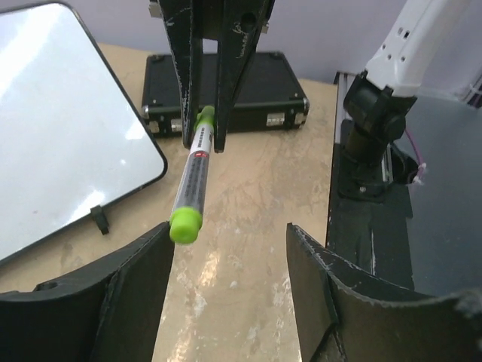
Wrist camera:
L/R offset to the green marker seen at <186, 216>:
Left 1 cm
